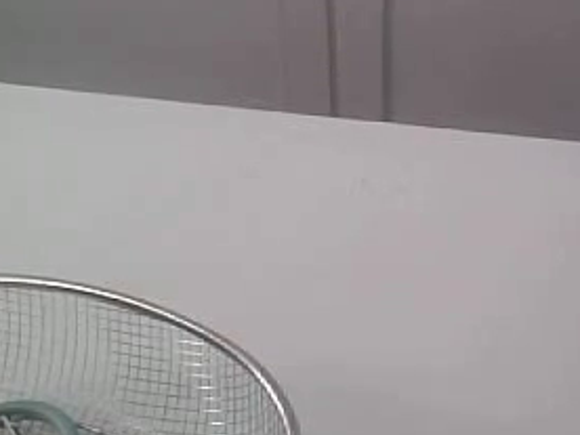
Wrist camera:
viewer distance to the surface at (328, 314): 62.6 centimetres
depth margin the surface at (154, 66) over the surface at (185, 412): 82.8 centimetres
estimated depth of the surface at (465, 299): 62.7 centimetres
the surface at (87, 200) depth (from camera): 72.4 centimetres
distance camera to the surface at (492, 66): 125.2 centimetres
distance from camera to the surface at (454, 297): 62.9 centimetres
